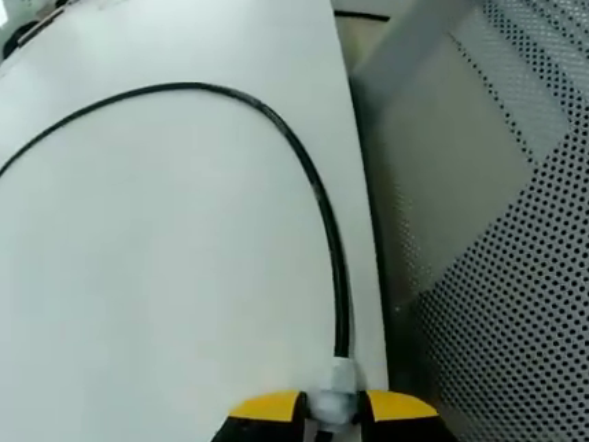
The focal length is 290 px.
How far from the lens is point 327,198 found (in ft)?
0.512

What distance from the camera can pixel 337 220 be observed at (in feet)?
0.501

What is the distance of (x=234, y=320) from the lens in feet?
0.423

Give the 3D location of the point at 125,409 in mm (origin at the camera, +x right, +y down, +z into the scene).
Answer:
(-91, 90, 106)

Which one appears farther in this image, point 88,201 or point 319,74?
point 319,74

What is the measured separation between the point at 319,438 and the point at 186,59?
1.021 ft

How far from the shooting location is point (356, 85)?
22.3cm

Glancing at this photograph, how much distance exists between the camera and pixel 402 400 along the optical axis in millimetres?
82

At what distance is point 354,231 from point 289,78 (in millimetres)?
141

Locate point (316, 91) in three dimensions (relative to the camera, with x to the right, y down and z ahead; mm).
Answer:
(14, -99, 205)

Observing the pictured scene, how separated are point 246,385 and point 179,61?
27.9 centimetres

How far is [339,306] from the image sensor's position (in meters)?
0.129

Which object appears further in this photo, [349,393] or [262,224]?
[262,224]

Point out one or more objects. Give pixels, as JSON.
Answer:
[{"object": "small pale cable gland", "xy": [334, 404]}, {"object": "mesh chair", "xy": [574, 273]}]

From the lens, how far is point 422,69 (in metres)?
0.163

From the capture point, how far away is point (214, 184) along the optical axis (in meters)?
0.165

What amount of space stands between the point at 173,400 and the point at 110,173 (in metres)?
0.152

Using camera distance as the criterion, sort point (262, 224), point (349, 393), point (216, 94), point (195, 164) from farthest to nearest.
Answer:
point (216, 94) → point (195, 164) → point (262, 224) → point (349, 393)
